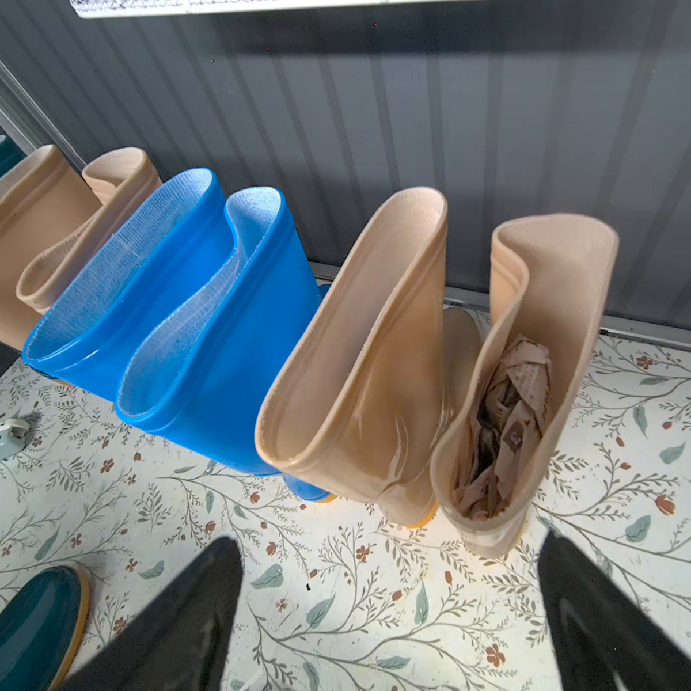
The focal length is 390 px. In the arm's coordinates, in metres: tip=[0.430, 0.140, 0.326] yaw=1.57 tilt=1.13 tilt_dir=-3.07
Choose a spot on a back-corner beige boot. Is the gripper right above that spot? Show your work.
Back-corner beige boot: at (360, 404)
Where the gripper would land: (446, 633)
Offset right in the image: about -0.026 m
Offset up in the image: about 0.073 m
Image right, in the arm's axes = (cos(yaw), sin(yaw)) = (cos(1.57), sin(1.57)) = (0.001, 1.000)
Image up, in the arm's axes = (-sin(yaw), cos(yaw)) = (-1.000, 0.001)
Move = offset right * image right + offset up * image up = -0.026 * (0.001, 1.000) + 0.073 * (-1.000, 0.001) = (-0.073, -0.026) m
Target = tip + move = (0.430, 0.140) + (-0.073, -0.026) = (0.357, 0.114) m
Distance to move = sqrt((-0.073)^2 + (-0.026)^2) = 0.077 m
Lined up (within 0.02 m)? 0.077 >= 0.02, so no
